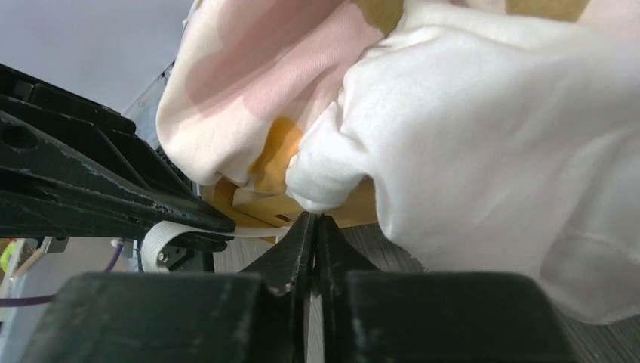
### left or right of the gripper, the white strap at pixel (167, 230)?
left

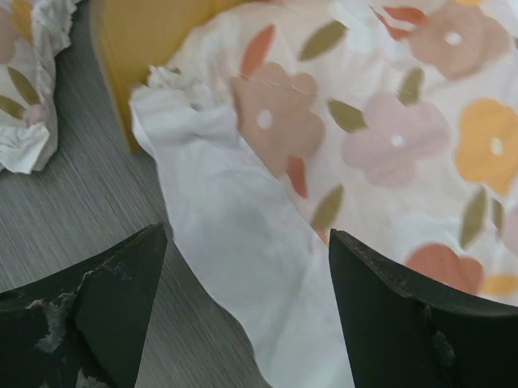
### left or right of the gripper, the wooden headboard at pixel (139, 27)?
left

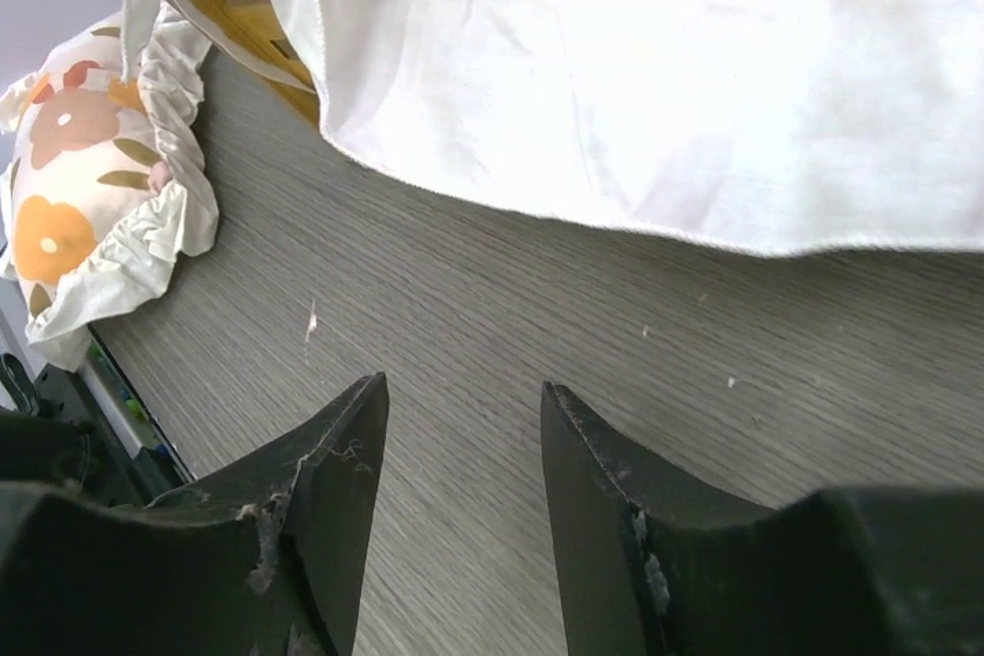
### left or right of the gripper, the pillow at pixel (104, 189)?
left

